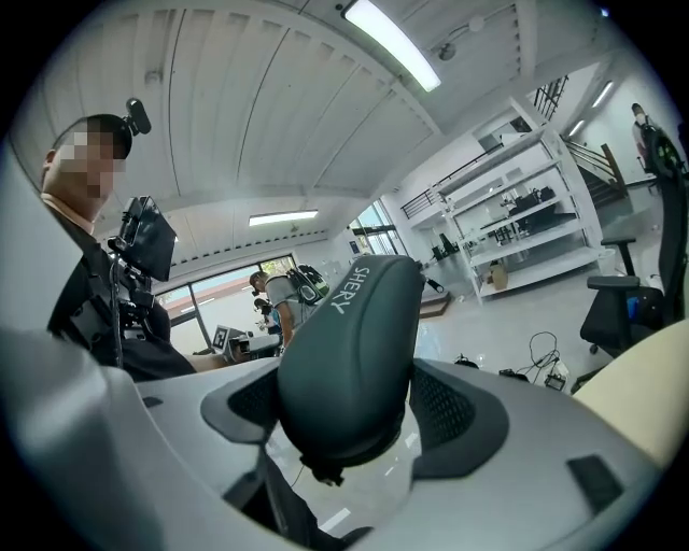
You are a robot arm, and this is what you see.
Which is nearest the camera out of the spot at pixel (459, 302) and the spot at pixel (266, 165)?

the spot at pixel (266, 165)

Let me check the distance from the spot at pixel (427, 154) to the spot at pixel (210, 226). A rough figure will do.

3.9 m

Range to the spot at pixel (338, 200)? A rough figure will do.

3.3 m

